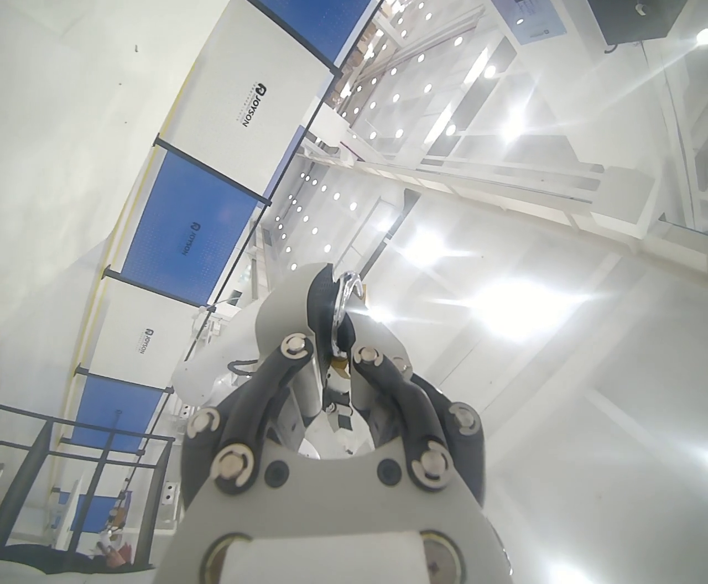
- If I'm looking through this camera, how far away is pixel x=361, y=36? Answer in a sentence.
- In camera coordinates, pixel x=361, y=36 has a depth of 249.7 cm.
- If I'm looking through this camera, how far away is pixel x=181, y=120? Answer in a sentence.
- In camera coordinates, pixel x=181, y=120 has a depth of 244.0 cm.
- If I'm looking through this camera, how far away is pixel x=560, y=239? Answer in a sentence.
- In camera coordinates, pixel x=560, y=239 has a depth of 435.6 cm.
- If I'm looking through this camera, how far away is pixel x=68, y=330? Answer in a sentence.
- In camera coordinates, pixel x=68, y=330 has a depth of 246.5 cm.
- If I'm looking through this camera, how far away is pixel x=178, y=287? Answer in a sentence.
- In camera coordinates, pixel x=178, y=287 has a depth of 318.4 cm.
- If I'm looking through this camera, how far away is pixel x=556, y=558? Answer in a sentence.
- In camera coordinates, pixel x=556, y=558 has a depth of 278.0 cm.
